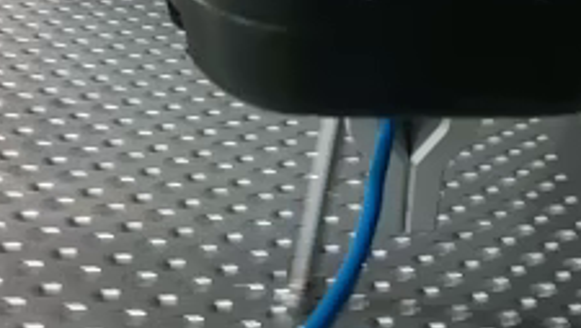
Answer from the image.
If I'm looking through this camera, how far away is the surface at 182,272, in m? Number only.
0.298
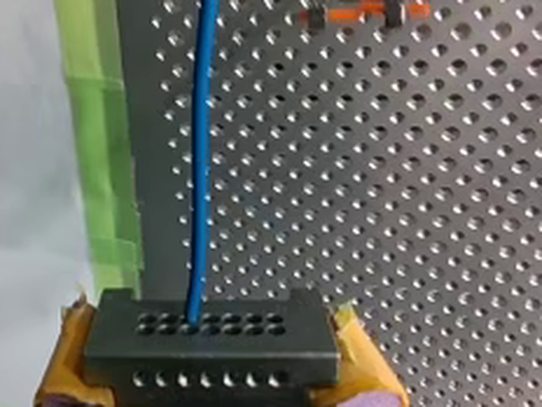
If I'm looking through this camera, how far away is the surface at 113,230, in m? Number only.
0.509
